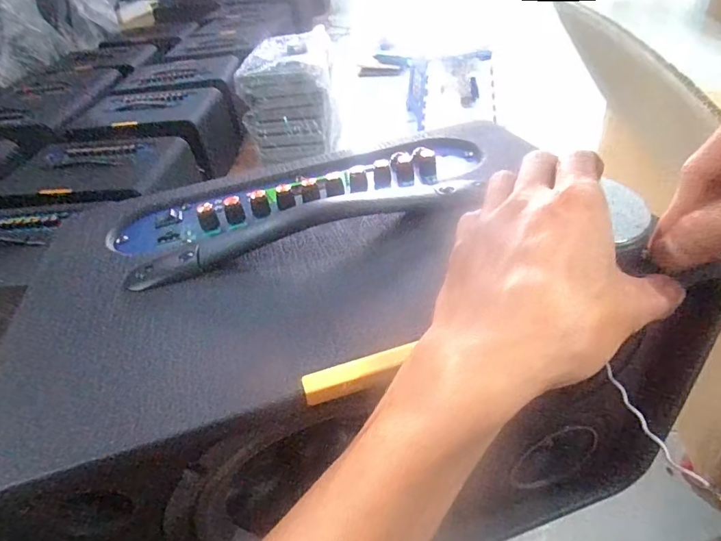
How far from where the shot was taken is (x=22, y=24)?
1.727 m

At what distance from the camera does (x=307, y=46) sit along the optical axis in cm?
151.2

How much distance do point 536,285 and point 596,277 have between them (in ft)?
0.085

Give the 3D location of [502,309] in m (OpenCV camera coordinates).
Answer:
(0.055, 0.015, 0.172)

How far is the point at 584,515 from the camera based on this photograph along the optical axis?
64.9 centimetres

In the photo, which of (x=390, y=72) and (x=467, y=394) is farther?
(x=390, y=72)

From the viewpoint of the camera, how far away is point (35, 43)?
1.787m

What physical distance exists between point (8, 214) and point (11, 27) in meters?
1.228

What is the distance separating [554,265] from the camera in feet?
0.585

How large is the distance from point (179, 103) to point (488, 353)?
1.445 metres

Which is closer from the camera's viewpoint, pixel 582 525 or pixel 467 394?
pixel 467 394

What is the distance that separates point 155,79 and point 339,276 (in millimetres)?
1682

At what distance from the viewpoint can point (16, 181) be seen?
1.183 metres

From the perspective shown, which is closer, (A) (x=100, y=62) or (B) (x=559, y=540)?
(B) (x=559, y=540)

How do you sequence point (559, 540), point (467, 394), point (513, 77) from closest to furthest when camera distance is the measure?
point (467, 394) → point (559, 540) → point (513, 77)

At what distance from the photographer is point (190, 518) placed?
0.840 ft

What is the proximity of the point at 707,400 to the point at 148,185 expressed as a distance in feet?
3.410

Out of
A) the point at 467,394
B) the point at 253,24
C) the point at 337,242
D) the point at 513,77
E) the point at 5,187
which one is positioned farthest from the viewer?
the point at 253,24

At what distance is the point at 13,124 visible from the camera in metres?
1.305

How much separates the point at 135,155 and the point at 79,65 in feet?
3.112

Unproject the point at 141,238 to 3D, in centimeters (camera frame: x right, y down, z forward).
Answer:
(-16.5, -2.4, 33.9)

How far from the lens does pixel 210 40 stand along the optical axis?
195.4cm

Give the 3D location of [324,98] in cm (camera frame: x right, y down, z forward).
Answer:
(-10.9, -52.7, 137.6)
